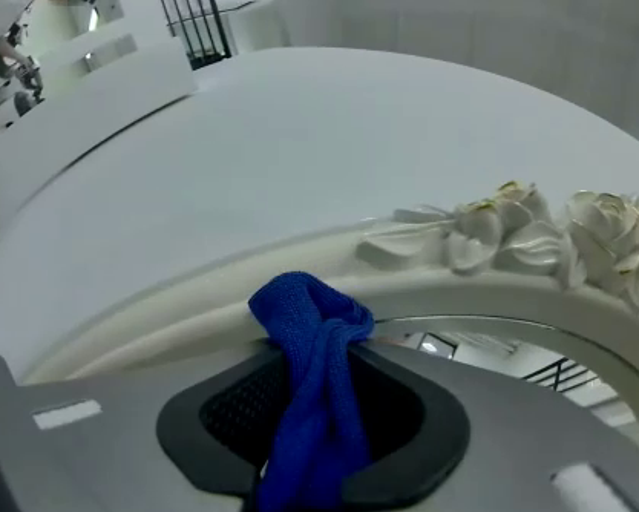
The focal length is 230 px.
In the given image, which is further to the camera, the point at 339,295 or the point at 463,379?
the point at 339,295

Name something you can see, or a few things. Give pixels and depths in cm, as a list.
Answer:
- blue cloth (314, 391): 9.0 cm

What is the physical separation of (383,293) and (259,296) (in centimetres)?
6.0

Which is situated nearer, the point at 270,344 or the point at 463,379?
the point at 463,379

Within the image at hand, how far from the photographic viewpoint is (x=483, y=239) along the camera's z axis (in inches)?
3.94

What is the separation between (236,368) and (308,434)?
0.141ft

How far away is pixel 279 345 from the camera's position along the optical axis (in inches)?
3.81

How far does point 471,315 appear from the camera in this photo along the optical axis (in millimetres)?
113

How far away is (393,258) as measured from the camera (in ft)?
0.359

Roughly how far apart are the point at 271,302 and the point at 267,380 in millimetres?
35

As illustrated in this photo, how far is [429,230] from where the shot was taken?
0.110m

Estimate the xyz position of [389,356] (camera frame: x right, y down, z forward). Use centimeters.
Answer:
(2.7, 4.0, 8.8)

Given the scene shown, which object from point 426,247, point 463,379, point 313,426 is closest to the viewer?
point 463,379

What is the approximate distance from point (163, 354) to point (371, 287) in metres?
0.124

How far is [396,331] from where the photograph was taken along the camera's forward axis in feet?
0.450

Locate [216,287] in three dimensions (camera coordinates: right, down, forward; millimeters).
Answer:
(-52, 17, 113)

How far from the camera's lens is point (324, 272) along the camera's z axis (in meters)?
0.114

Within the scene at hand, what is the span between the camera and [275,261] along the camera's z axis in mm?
118
